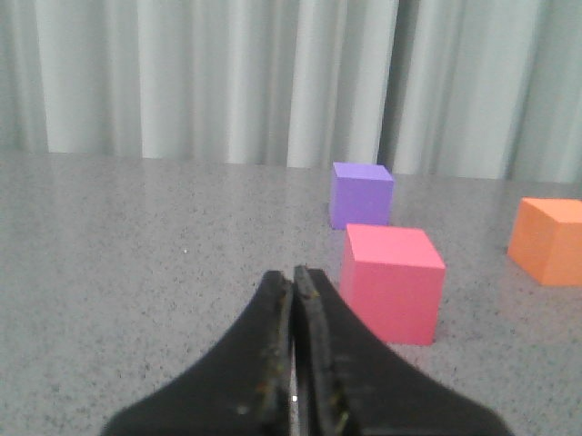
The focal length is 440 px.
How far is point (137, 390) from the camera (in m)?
0.253
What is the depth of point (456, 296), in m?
0.372
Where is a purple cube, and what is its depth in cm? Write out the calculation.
Location: (362, 186)
Edge pixels: (331, 195), (391, 199)
Apparent span = √((391 - 331)² + (199 - 195)²) = 60 px
Actual span ≈ 6.4 cm
Depth = focal length × actual span / apparent span = 440 × 6.4 / 60 = 46.9 cm
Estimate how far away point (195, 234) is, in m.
0.451
